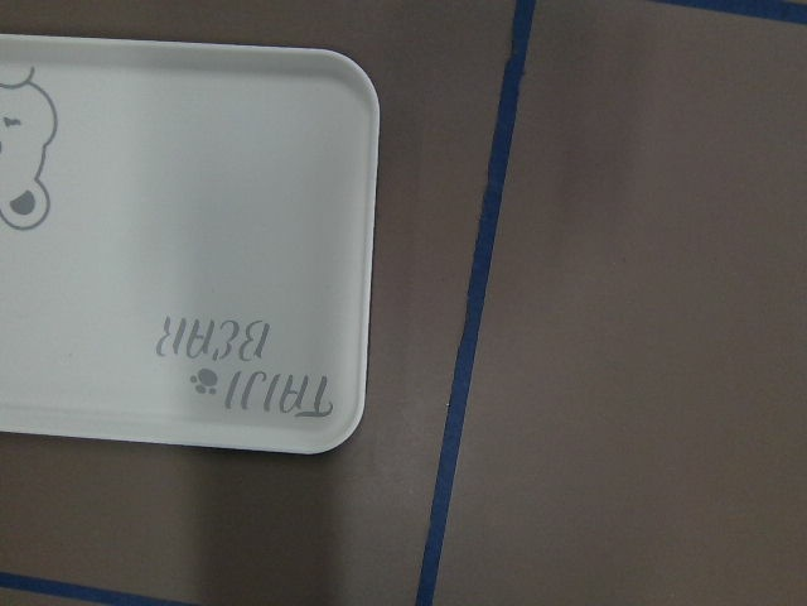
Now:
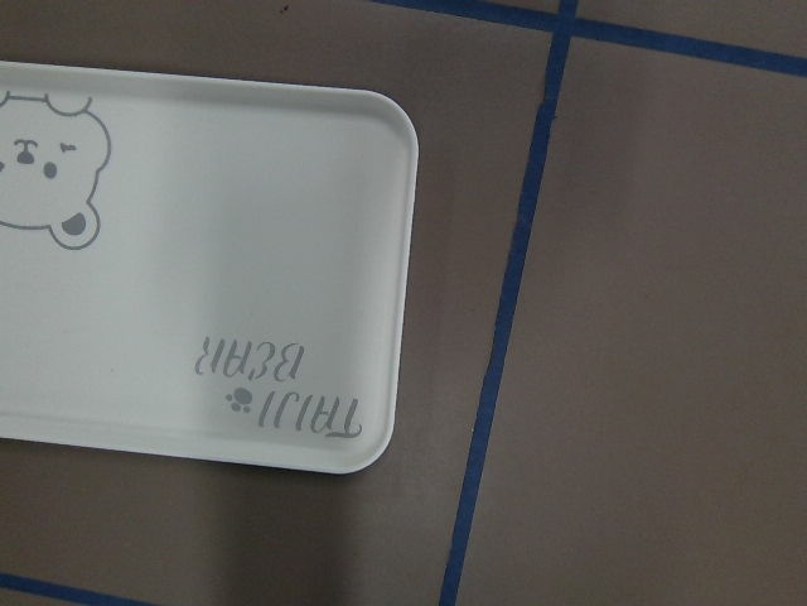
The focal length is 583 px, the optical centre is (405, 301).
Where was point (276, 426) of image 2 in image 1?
[244, 407]
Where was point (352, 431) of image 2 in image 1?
[322, 409]
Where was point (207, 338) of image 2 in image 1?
[168, 318]
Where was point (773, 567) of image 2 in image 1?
[762, 536]
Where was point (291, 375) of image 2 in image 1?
[257, 354]
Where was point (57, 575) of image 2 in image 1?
[27, 565]
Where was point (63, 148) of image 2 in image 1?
[7, 123]
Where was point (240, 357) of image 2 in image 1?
[203, 337]
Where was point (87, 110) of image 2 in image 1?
[30, 81]
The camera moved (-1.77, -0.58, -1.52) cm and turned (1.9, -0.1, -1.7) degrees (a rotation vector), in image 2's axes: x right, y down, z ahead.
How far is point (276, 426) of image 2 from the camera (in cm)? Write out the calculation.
In image 1: (244, 407)
Lens distortion: small
Corrected for the turn = (244, 407) rotated by (-1.9, 0.1, 1.7) degrees = (241, 422)
Shift in x = 241 - 276 = -35 px
Pixels from centre = 241 - 405 = -164 px
Depth = (focal length * move right - pixels from centre * move ahead) / shift = (583 * (-1.77) - (-164) * (-1.52)) / (-35) = (-1031.91 - 249.28) / (-35) = -1281.19 / (-35) = 36.6 cm
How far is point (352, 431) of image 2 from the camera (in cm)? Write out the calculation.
In image 1: (322, 409)
Lens distortion: small
Corrected for the turn = (322, 409) rotated by (-1.9, 0.1, 1.7) degrees = (319, 427)
Shift in x = 319 - 352 = -33 px
Pixels from centre = 319 - 405 = -86 px
Depth = (focal length * move right - pixels from centre * move ahead) / shift = (583 * (-1.77) - (-86) * (-1.52)) / (-33) = (-1031.91 - 130.72) / (-33) = -1162.63 / (-33) = 35.2 cm
